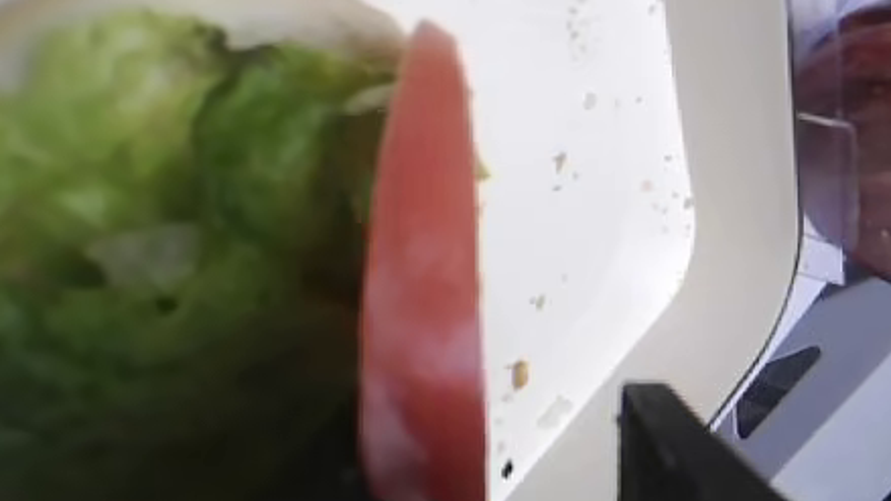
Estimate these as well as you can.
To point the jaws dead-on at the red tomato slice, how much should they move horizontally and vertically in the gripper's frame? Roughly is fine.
0.01 metres left, 0.02 metres up
